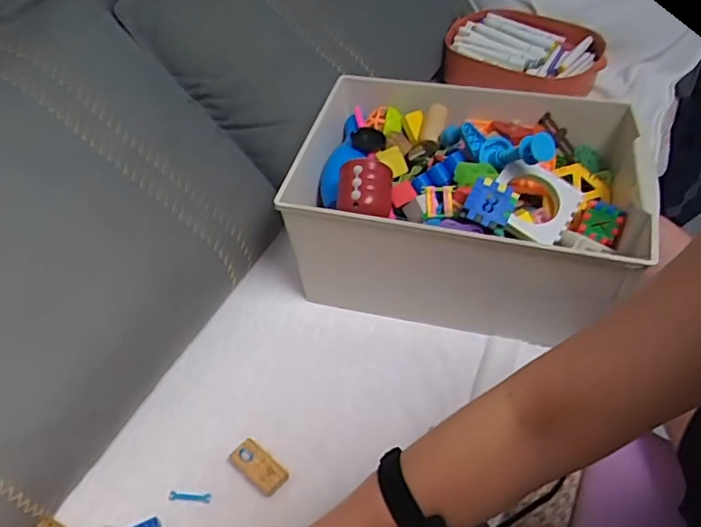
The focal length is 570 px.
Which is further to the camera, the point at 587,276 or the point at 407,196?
the point at 407,196

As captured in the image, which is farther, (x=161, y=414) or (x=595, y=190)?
(x=595, y=190)

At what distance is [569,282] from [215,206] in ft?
1.40

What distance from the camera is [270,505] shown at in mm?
563

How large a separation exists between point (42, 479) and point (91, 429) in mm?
64

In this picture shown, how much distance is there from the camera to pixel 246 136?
857 millimetres

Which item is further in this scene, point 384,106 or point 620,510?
point 384,106

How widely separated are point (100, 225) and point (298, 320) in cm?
26.3

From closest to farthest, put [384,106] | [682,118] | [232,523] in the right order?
[232,523], [384,106], [682,118]

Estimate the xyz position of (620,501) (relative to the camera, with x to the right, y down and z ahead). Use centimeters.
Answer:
(28.4, 24.9, 59.4)

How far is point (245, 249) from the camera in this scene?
2.379 ft

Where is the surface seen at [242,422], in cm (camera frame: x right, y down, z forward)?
(-11.7, 17.3, 61.8)

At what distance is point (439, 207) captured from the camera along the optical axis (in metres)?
0.67

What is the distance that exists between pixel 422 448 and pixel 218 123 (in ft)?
2.04

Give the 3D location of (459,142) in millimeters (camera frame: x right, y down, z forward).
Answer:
(141, -156, 732)

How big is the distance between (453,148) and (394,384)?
1.017ft

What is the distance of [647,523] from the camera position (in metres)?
0.58

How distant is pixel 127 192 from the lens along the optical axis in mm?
668

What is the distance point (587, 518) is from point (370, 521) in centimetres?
31.5

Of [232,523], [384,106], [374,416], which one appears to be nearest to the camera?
[232,523]

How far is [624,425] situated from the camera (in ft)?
1.16

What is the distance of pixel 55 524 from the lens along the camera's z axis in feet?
1.77

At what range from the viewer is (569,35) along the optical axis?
101.7 cm
